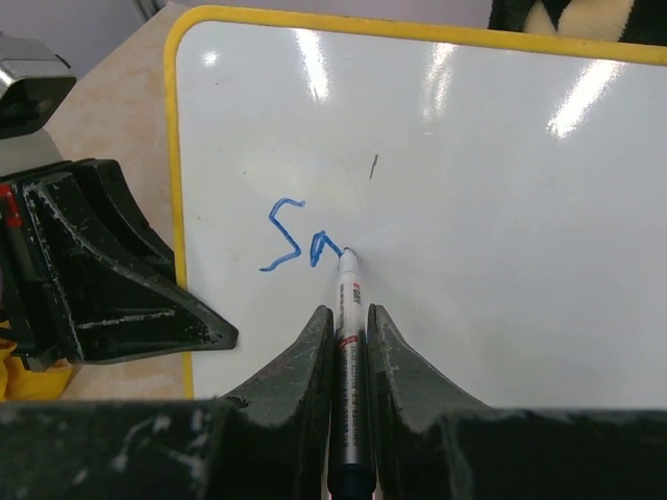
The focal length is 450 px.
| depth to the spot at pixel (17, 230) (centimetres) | 21.9 |
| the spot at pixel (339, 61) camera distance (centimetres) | 18.4 |
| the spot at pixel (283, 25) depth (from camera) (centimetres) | 18.7 |
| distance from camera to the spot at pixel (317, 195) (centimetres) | 20.8 |
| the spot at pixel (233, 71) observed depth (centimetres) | 20.1 |
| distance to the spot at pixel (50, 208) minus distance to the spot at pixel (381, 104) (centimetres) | 3.3 |
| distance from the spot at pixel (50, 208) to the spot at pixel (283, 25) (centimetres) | 13.5 |
